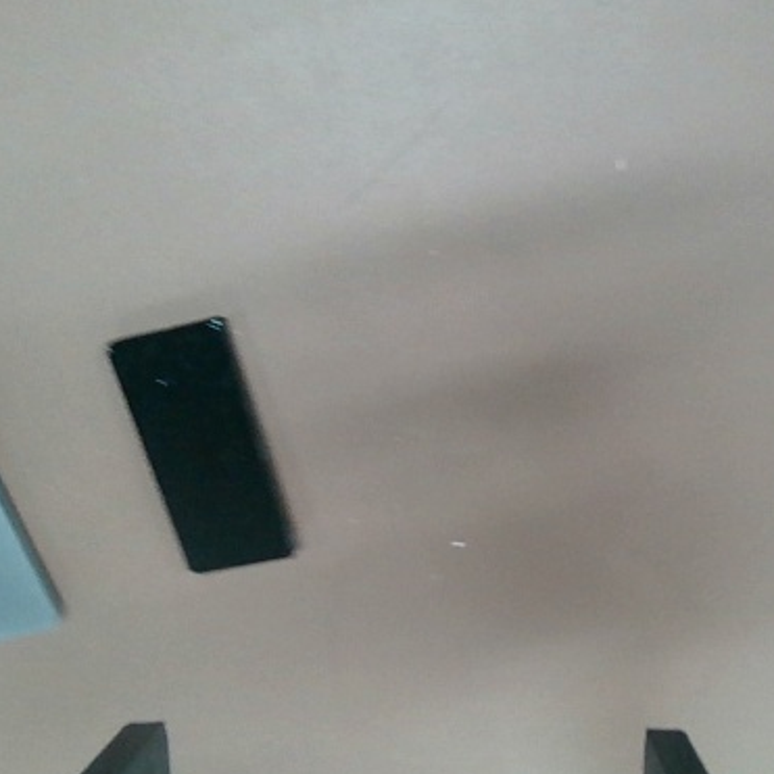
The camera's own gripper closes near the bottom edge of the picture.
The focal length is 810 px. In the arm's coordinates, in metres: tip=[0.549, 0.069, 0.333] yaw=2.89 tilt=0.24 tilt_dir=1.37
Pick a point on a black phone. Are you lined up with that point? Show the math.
Black phone: at (182, 382)
Spot straight below the gripper: (436, 354)
Offset right in the picture ≈ -0.151 m
Offset up in the picture ≈ -0.014 m
Picture right, in the arm's axes = (cos(yaw), sin(yaw)) = (cos(2.89), sin(2.89)) = (-0.969, 0.249)
Picture up, in the arm's axes = (-sin(yaw), cos(yaw)) = (-0.249, -0.969)
Move = offset right × picture right + offset up × picture up = -0.151 × (-0.969, 0.249) + (-0.014) × (-0.249, -0.969) = (0.150, -0.024) m
Goal = tip + move = (0.549, 0.069) + (0.150, -0.024) = (0.699, 0.045) m
Length of the move = √(0.150² + (-0.024)²) = 0.152 m
Lined up (within 0.02 m)? 0.152 ≥ 0.02, so no
